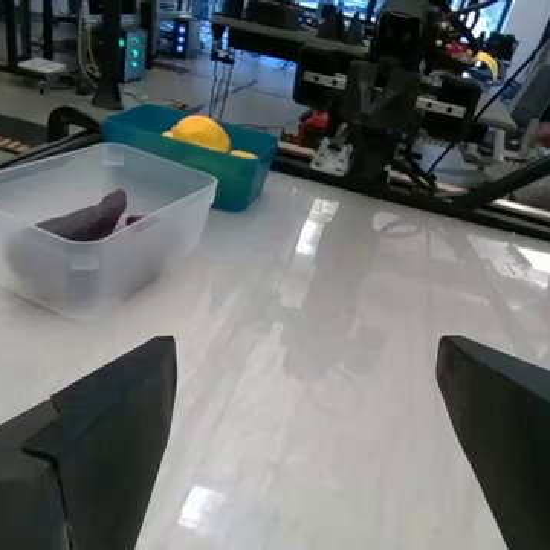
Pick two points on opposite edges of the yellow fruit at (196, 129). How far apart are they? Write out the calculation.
Real size ≈ 5.8 cm
Edges: (177, 124), (227, 138)
Size in pixels = sqrt((227 - 177)^2 + (138 - 124)^2) = 52 px
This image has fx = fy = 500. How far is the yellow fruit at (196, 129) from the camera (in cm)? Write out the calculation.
Depth = focal length * real size / size in pixels = 500 * 5.8 / 52 = 55.8 cm
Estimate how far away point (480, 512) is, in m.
0.27
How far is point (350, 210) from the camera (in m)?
0.64
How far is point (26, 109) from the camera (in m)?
3.47
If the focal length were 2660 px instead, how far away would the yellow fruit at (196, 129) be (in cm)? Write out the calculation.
Depth = focal length * real size / size in pixels = 2660 * 5.8 / 52 = 296.7 cm
